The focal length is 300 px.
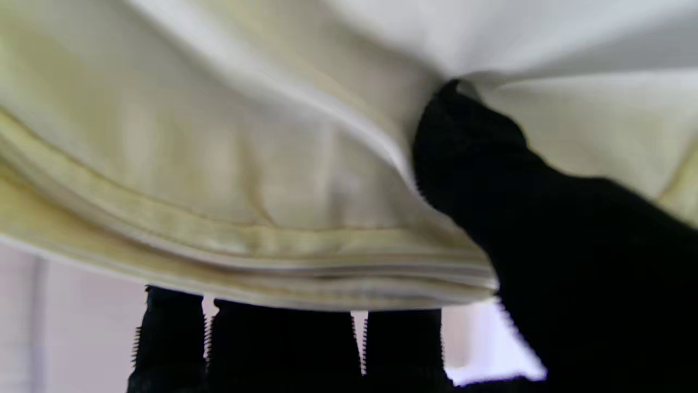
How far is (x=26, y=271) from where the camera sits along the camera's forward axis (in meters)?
0.245

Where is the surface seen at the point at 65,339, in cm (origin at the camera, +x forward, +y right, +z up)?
(25.1, -23.3, -12.4)

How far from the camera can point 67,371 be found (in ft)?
0.819

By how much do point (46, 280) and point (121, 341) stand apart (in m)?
0.082

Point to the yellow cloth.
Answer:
[229,180]

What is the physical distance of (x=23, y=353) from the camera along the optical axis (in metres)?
0.239

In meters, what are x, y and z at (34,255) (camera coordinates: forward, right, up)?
(0.249, -0.257, -0.051)

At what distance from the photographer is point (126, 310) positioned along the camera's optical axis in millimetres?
271

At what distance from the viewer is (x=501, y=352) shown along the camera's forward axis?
46.1cm

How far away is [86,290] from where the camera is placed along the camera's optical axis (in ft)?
0.856

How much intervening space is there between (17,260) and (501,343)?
0.598 metres

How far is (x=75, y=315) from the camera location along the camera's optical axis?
0.256 metres

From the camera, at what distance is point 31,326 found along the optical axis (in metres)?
0.243
